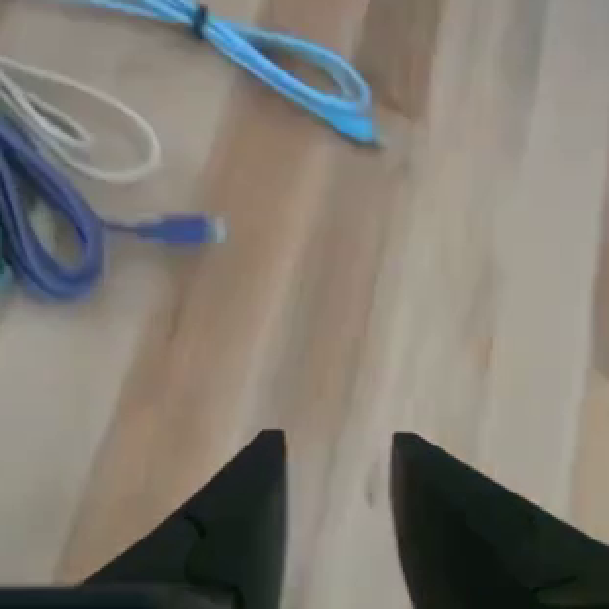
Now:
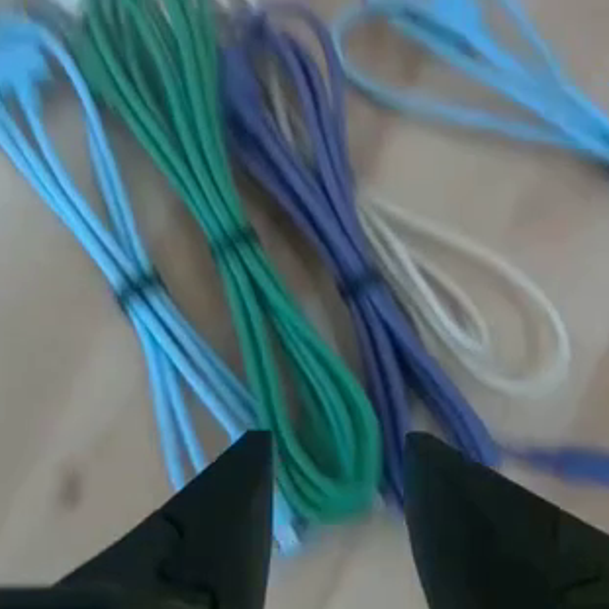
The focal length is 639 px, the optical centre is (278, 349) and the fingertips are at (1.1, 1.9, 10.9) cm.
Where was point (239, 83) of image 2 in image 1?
out of view
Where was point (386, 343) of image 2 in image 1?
out of view
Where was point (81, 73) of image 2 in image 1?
out of view
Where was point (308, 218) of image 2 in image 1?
out of view
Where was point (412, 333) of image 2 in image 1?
[16, 136]
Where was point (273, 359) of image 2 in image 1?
out of view
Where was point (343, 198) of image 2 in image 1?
out of view
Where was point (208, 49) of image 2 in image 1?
out of view
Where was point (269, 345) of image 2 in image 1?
out of view
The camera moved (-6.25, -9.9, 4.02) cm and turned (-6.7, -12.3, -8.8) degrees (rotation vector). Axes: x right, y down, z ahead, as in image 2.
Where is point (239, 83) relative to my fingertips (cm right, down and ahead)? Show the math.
In image 1: out of view, so can't triangulate
Depth by eye ≈ 17.8 cm
Right of the camera = (x − centre x) × depth / focal length = (239 − 278) × 17.8 / 639 = -1.1 cm
Down from the camera = (y − centre y) × depth / focal length = (83 − 349) × 17.8 / 639 = -7.4 cm
Offset = (right, down, depth) − fingertips = (-1.1, -7.4, 17.8) − (1.1, 1.9, 10.9) = (-2.2, -9.3, 6.9) cm
Is that point where the fingertips would close? no
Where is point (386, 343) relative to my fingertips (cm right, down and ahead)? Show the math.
In image 1: out of view, so can't triangulate
Depth by eye ≈ 17.1 cm
Right of the camera = (x − centre x) × depth / focal length = (386 − 278) × 17.1 / 639 = 2.9 cm
Down from the camera = (y − centre y) × depth / focal length = (343 − 349) × 17.1 / 639 = -0.2 cm
Offset = (right, down, depth) − fingertips = (2.9, -0.2, 17.1) − (1.1, 1.9, 10.9) = (1.8, -2.1, 6.2) cm
Is that point where the fingertips would close? no
